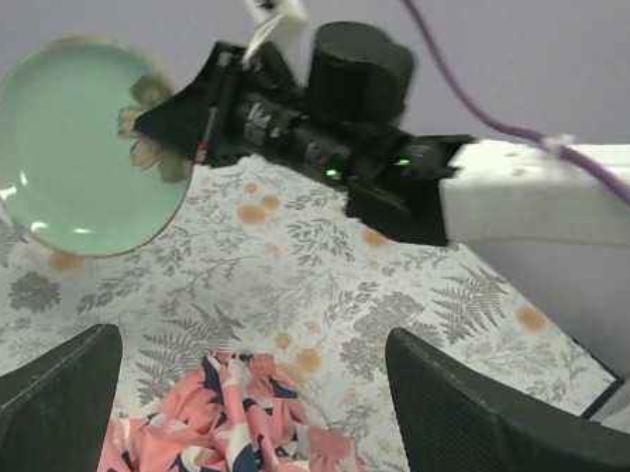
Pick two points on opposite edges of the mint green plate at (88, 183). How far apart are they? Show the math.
Real size ≈ 19.7 cm
Edges: (60, 40), (111, 254)
Apparent size = √((111 − 60)² + (254 − 40)²) = 220 px
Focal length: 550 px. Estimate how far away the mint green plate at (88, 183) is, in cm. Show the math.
Distance = focal length × real size ÷ apparent size = 550 × 19.7 ÷ 220 = 49.2 cm
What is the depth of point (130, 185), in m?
0.53
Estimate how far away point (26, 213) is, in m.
0.52
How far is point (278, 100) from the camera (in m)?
0.44
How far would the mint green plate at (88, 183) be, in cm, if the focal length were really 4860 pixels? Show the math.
Distance = focal length × real size ÷ apparent size = 4860 × 19.7 ÷ 220 = 435.2 cm
